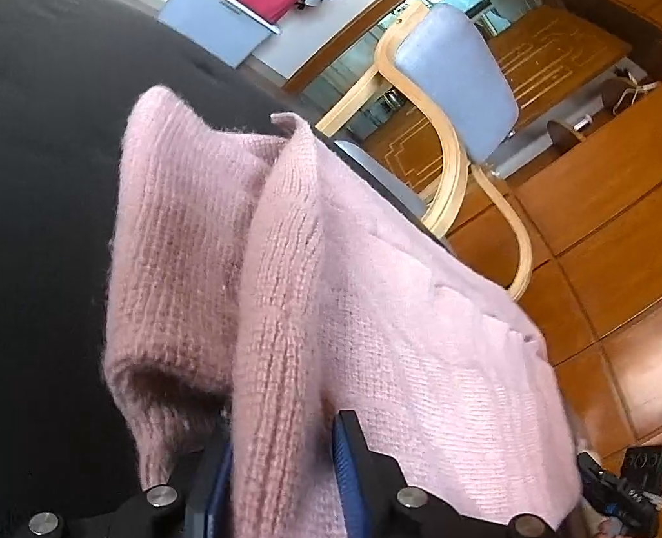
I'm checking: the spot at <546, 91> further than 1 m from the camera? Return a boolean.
true
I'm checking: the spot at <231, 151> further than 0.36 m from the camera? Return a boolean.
false
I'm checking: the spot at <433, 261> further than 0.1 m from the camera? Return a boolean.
true
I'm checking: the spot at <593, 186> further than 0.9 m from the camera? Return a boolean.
true
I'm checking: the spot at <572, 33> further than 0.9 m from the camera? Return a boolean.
true
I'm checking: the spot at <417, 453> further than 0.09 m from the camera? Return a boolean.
true
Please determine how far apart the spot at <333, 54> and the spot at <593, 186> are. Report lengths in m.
Best guess: 1.70 m.
